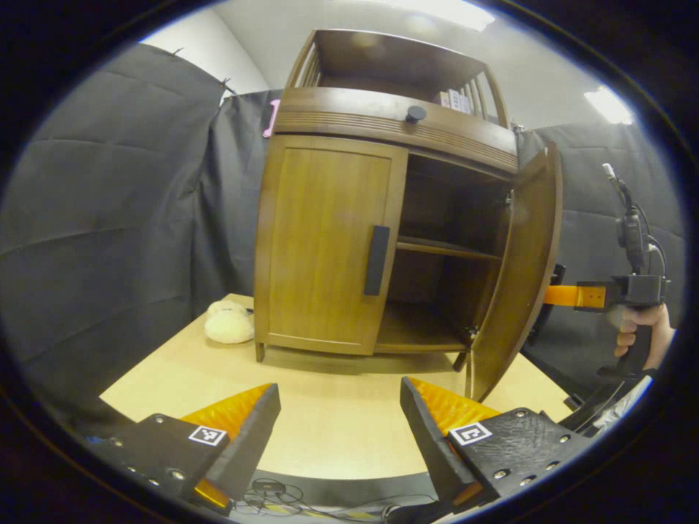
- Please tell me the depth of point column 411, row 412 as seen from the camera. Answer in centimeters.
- 9.5 cm
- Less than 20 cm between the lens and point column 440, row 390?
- yes
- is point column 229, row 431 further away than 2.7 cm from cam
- yes
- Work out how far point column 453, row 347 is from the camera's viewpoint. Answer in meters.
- 0.449 m
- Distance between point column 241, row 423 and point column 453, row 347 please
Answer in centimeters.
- 49.1 cm
